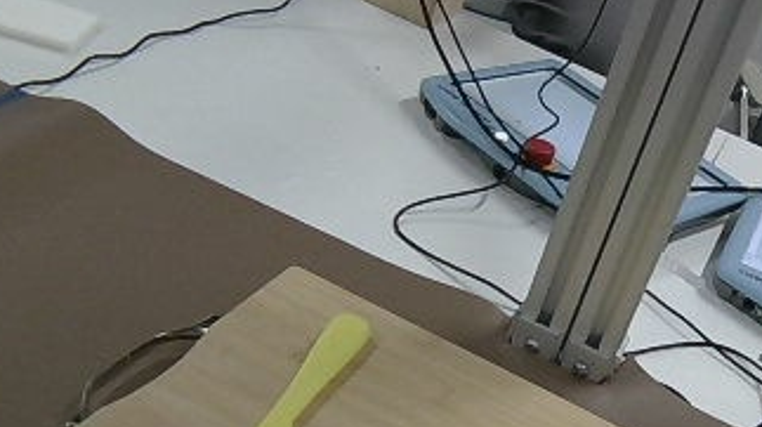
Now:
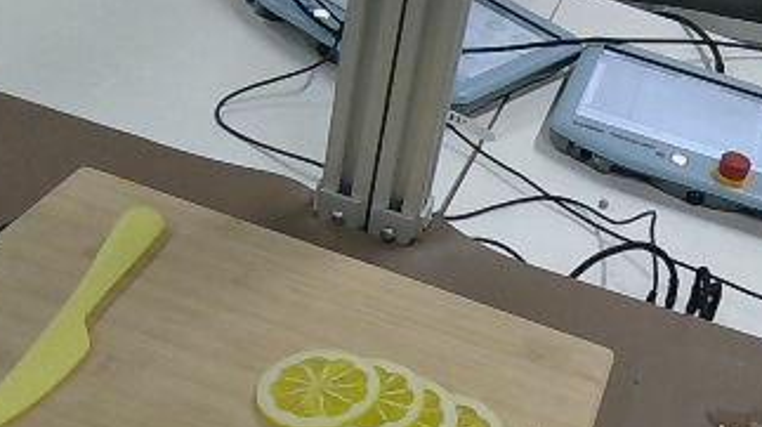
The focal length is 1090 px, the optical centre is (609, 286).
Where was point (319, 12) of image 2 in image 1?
[500, 135]
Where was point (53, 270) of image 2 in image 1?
[262, 369]
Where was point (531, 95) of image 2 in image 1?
[694, 238]
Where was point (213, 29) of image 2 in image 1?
[396, 139]
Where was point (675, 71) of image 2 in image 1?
out of view
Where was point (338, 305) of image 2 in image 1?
out of view
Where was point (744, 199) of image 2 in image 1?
out of view
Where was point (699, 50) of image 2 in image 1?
out of view
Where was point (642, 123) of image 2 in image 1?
out of view
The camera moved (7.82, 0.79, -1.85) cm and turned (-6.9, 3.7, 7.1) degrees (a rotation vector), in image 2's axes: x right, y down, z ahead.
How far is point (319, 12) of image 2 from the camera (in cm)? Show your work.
Same point in image 1: (500, 135)
Lens distortion: small
With the camera's turn undone = (500, 135) rotated by (6.9, -3.7, -7.1) degrees = (398, 16)
Disparity in x = 398 - 319 = 79 px
Pixels from centre = 398 - 609 = -211 px
Depth = (focal length × move right - pixels from centre × move ahead) / disparity = (1090 × 7.82 - (-211) × (-1.85)) / 79 = (8523.8 - 390.35) / 79 = 8133.45 / 79 = 103.0 cm
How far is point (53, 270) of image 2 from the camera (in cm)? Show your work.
Same point in image 1: (262, 369)
Lens distortion: small
With the camera's turn undone = (262, 369) rotated by (6.9, -3.7, -7.1) degrees = (190, 286)
Disparity in x = 190 - 53 = 137 px
Pixels from centre = 190 - 609 = -419 px
Depth = (focal length × move right - pixels from centre × move ahead) / disparity = (1090 × 7.82 - (-419) × (-1.85)) / 137 = (8523.8 - 775.15) / 137 = 7748.65 / 137 = 56.6 cm
